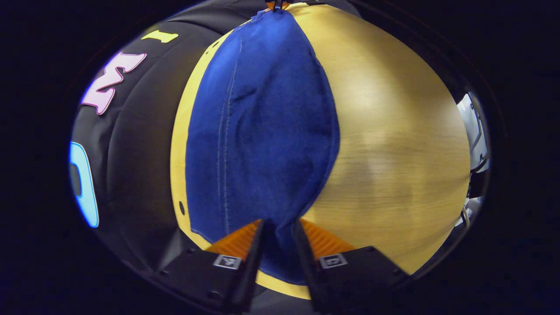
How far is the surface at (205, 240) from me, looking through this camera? 10.5 in
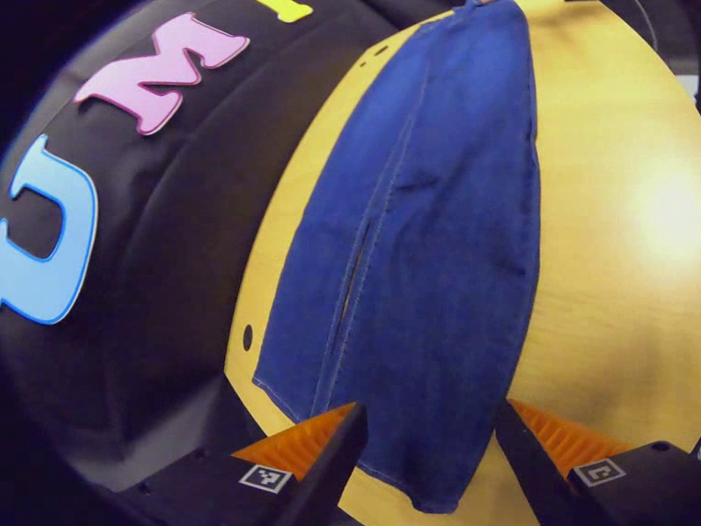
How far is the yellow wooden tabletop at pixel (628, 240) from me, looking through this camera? 4.7 in
